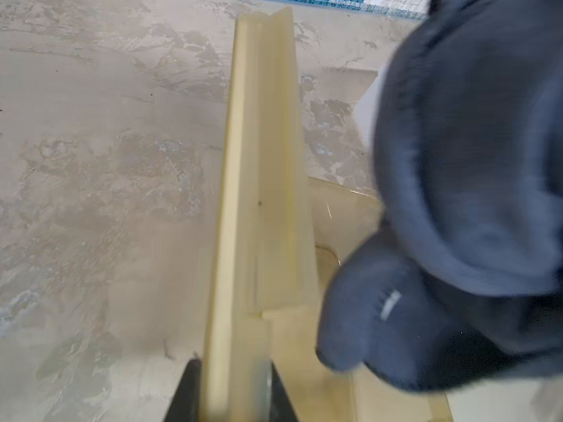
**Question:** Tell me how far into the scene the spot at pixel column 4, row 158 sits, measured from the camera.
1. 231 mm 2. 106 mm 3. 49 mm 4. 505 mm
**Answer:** 1

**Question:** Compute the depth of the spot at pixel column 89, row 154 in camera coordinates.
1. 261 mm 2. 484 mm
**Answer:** 1

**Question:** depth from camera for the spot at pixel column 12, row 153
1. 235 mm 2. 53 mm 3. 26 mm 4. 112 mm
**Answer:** 1

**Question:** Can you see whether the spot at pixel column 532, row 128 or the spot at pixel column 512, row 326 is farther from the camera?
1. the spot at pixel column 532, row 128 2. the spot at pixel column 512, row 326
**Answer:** 2

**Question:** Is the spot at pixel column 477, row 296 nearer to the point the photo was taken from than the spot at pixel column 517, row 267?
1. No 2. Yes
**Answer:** 1

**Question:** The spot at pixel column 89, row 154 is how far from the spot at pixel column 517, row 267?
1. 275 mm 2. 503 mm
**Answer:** 1

